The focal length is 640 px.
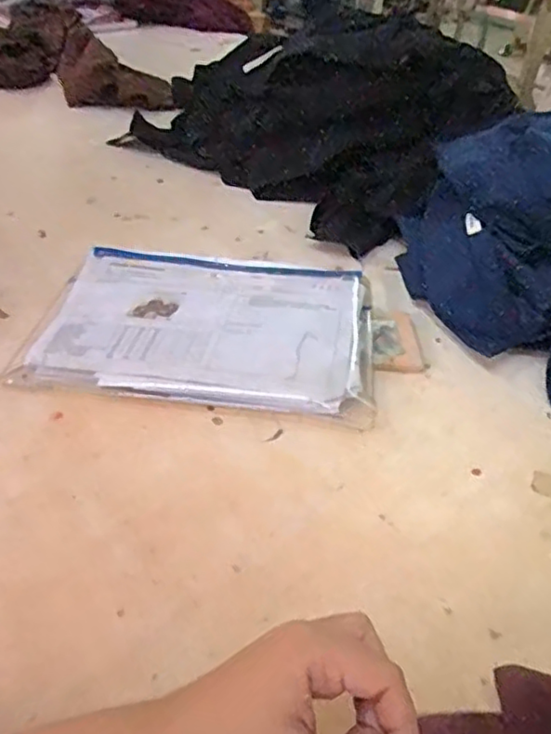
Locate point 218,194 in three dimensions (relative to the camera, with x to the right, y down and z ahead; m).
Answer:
(-0.083, -0.253, 0.930)

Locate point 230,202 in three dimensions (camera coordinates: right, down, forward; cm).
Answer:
(-6.4, -23.7, 91.1)

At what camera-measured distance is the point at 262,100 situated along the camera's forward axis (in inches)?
38.38

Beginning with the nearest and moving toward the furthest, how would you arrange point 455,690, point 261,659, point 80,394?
1. point 261,659
2. point 455,690
3. point 80,394

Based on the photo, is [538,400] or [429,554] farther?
[538,400]

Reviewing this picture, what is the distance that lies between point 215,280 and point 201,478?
0.904ft

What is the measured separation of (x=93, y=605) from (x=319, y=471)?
0.196m

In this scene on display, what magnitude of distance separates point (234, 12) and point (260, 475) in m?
1.759

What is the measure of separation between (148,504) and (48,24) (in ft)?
3.917

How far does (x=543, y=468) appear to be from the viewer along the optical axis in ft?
1.788

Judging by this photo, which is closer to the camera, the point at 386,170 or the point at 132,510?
the point at 132,510

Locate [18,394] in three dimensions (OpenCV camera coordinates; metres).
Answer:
(-0.223, 0.024, 0.553)

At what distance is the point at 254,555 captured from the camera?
0.449 metres

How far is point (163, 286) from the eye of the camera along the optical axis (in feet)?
2.245

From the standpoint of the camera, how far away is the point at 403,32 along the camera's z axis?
37.11 inches

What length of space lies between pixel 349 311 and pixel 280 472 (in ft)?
0.701

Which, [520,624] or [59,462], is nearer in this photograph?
[520,624]

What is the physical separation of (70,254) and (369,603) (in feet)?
1.728

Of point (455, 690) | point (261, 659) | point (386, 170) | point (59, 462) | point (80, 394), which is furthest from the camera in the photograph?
point (386, 170)

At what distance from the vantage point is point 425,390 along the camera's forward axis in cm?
60.8

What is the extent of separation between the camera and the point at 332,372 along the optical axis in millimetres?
583

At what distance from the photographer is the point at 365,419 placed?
559mm

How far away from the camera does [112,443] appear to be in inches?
20.13
